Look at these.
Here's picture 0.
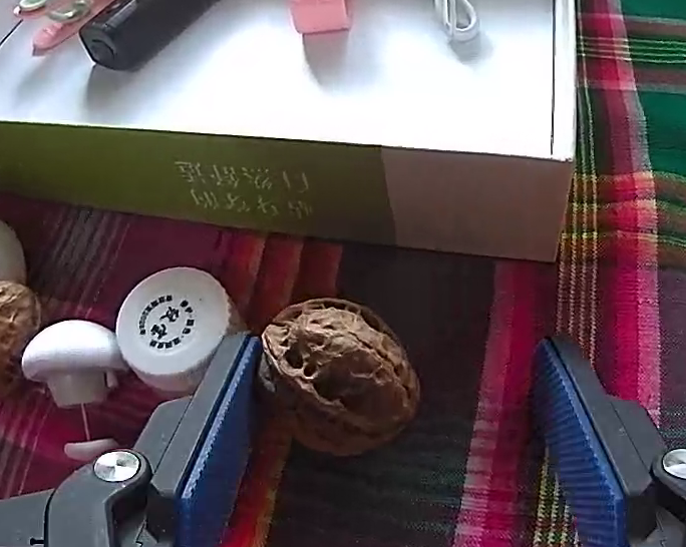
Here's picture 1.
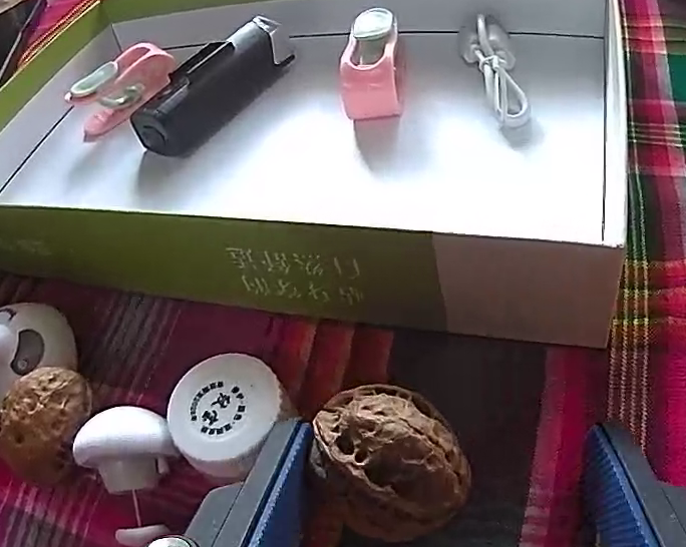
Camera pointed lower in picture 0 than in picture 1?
yes
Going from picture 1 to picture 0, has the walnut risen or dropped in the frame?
risen
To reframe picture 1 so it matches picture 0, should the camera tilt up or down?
down
